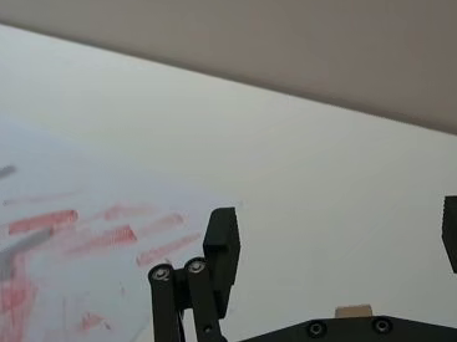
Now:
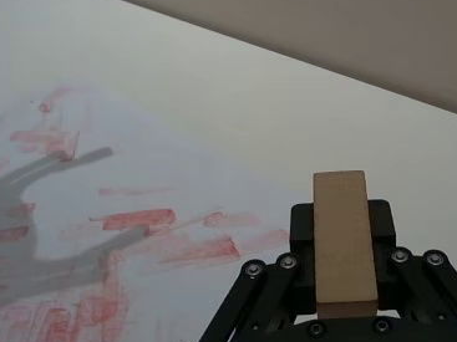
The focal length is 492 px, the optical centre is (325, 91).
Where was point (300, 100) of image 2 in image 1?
[193, 104]
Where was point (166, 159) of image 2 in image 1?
[67, 168]
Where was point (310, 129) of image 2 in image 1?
[201, 129]
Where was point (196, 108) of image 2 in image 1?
[95, 121]
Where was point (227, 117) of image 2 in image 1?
[124, 126]
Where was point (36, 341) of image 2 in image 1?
out of view
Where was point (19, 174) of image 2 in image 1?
out of view
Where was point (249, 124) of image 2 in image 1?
[145, 130]
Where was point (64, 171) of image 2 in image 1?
out of view
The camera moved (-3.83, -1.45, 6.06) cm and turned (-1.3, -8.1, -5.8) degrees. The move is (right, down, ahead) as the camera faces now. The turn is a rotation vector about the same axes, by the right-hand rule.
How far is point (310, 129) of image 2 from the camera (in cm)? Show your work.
Match in image 1: (201, 129)
Lens distortion: small
With the camera's turn undone = (201, 129) rotated by (1.3, 8.1, 5.8) degrees = (270, 108)
Shift in x = 270 - 310 = -40 px
Pixels from centre = 270 - 325 = -55 px
Depth = (focal length * move right - pixels from centre * move ahead) / shift = (492 * (-3.83) - (-55) * 6.06) / (-40) = (-1884.36 - (-333.3)) / (-40) = -1551.06 / (-40) = 38.8 cm
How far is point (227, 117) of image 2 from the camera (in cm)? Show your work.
Match in image 1: (124, 126)
Lens distortion: small
With the camera's turn undone = (124, 126) rotated by (1.3, 8.1, 5.8) degrees = (199, 97)
Shift in x = 199 - 227 = -28 px
Pixels from centre = 199 - 325 = -126 px
Depth = (focal length * move right - pixels from centre * move ahead) / shift = (492 * (-3.83) - (-126) * 6.06) / (-28) = (-1884.36 - (-763.56)) / (-28) = -1120.8 / (-28) = 40.0 cm
